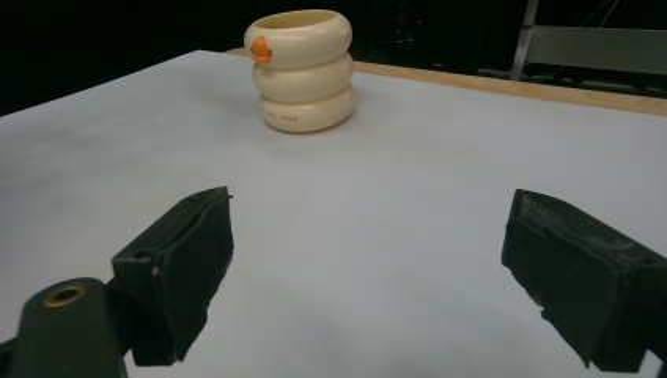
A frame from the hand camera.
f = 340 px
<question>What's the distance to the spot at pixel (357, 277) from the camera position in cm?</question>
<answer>around 20.0 centimetres</answer>
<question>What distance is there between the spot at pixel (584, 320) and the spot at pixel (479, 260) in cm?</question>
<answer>around 14.0 centimetres</answer>
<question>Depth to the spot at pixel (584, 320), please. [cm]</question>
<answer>around 6.7 centimetres</answer>
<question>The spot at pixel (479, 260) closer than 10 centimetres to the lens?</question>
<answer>no</answer>
